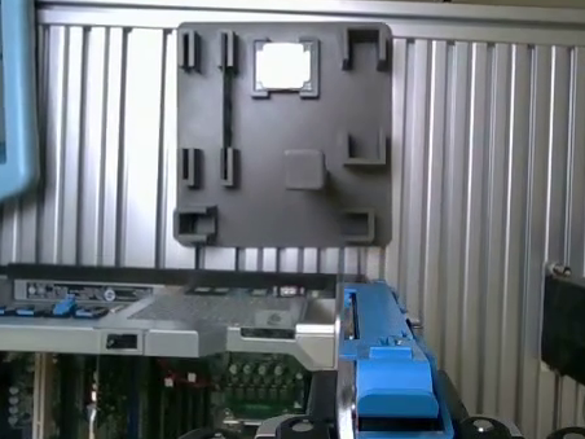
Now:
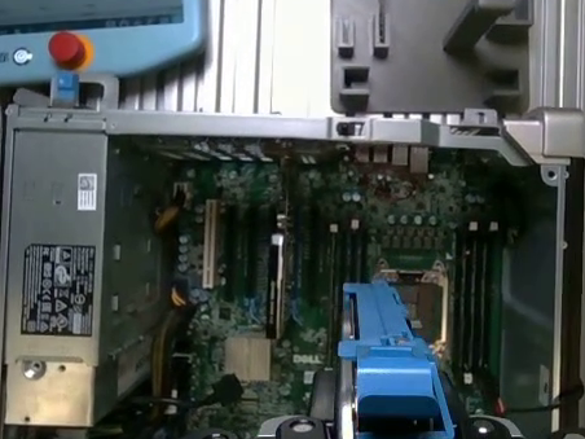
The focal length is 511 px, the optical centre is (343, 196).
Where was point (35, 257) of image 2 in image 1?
out of view
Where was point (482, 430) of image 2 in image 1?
on the gripper
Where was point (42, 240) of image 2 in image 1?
out of view
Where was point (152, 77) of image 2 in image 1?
out of view
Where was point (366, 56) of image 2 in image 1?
[216, 187]
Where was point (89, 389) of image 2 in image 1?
out of view
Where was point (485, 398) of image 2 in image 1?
out of view
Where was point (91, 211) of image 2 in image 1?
out of view
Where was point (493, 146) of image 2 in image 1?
[289, 349]
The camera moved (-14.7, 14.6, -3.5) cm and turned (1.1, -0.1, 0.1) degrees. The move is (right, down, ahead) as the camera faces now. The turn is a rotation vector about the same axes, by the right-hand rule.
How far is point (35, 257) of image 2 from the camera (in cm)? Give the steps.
Match in image 1: out of view, so can't triangulate
Depth ≈ 35.9 cm
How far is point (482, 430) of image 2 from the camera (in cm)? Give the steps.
Match in image 1: it moves with the camera, so can't triangulate
Depth ≈ 9.9 cm
